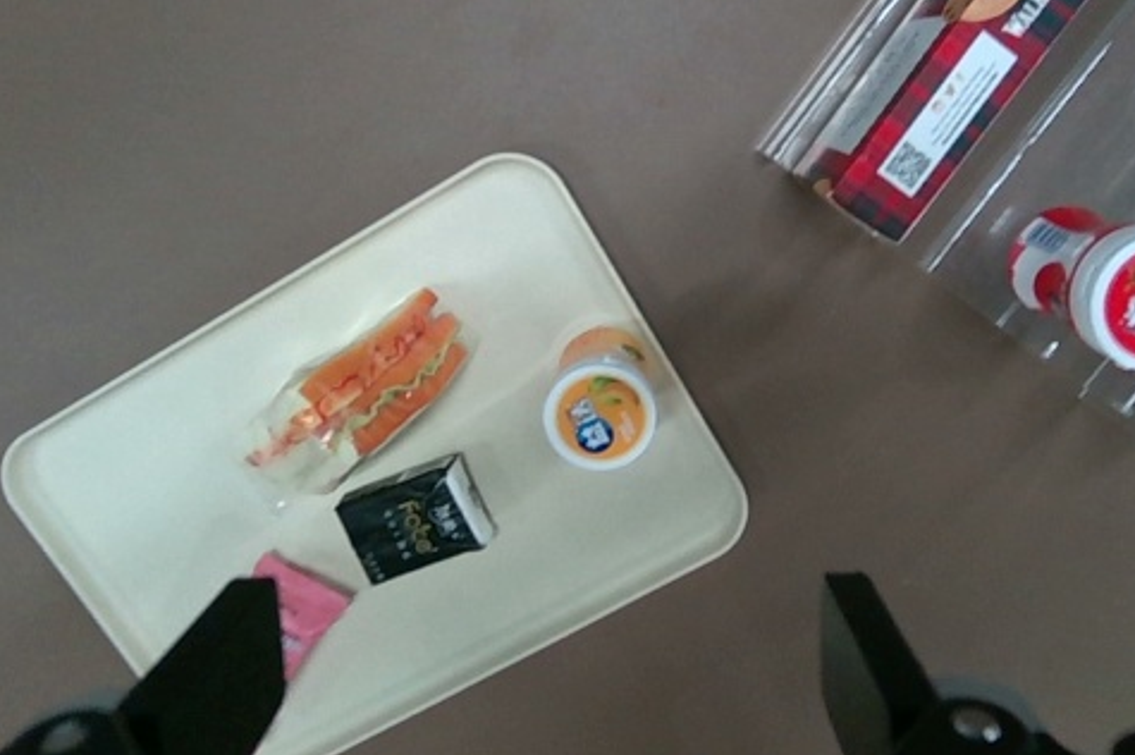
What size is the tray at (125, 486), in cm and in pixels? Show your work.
Actual size ≈ 38.1 cm
Opposite edges: (118, 646), (646, 329)
Size in the image = √((646 - 118)² + (646 - 329)²) = 616 px
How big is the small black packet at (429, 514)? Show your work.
Actual size ≈ 7.5 cm
Opposite edges: (353, 543), (478, 496)
Size in the image = √((478 - 353)² + (543 - 496)²) = 134 px
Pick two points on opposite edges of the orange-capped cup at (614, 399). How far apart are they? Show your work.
Actual size ≈ 5.2 cm
Opposite edges: (545, 399), (653, 399)
Size in the image = 653 - 545 = 108 px
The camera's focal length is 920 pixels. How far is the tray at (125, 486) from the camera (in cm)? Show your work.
Depth = focal length · actual size / size in the image = 920 · 38.1 / 616 = 56.9 cm
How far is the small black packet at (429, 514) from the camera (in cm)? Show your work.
Depth = focal length · actual size / size in the image = 920 · 7.5 / 134 = 51.5 cm
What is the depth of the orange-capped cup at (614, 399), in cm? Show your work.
Depth = focal length · actual size / size in the image = 920 · 5.2 / 108 = 44.3 cm
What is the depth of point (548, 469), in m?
0.540
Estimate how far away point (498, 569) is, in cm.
55.2
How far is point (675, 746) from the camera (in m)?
0.572
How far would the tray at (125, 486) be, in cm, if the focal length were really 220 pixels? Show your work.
Depth = focal length · actual size / size in the image = 220 · 38.1 / 616 = 13.6 cm
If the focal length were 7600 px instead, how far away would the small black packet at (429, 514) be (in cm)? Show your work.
Depth = focal length · actual size / size in the image = 7600 · 7.5 / 134 = 425.4 cm
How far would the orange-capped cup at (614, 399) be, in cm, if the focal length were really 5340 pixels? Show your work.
Depth = focal length · actual size / size in the image = 5340 · 5.2 / 108 = 257.1 cm
